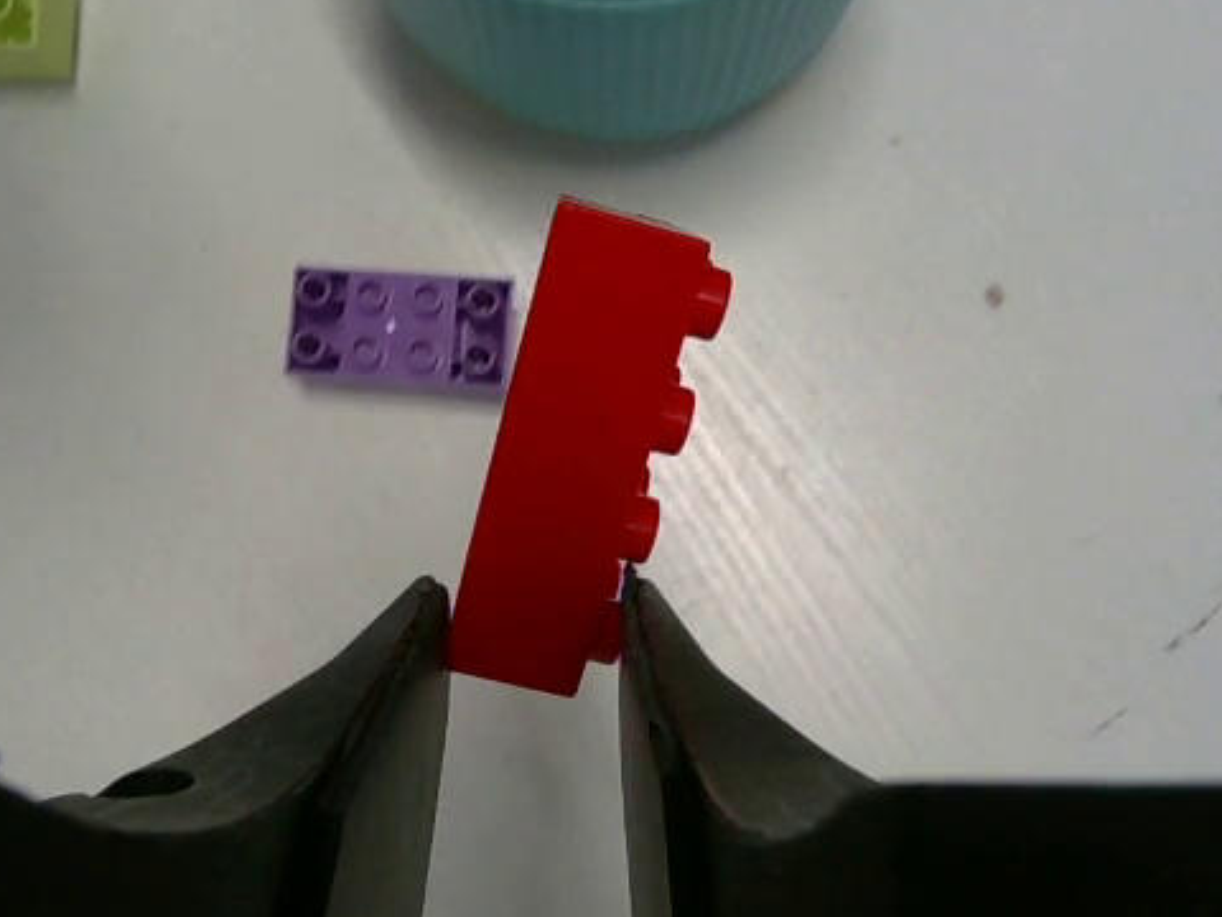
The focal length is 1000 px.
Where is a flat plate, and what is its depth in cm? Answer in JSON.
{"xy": [400, 327], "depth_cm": 28.1}
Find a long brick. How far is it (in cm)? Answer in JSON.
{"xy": [584, 464], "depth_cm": 12.7}
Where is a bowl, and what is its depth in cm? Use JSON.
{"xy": [630, 70], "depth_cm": 23.4}
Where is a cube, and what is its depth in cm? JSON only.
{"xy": [6, 8], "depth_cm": 29.2}
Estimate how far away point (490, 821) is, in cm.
28.9
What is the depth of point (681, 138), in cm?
30.1
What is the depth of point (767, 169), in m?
0.300
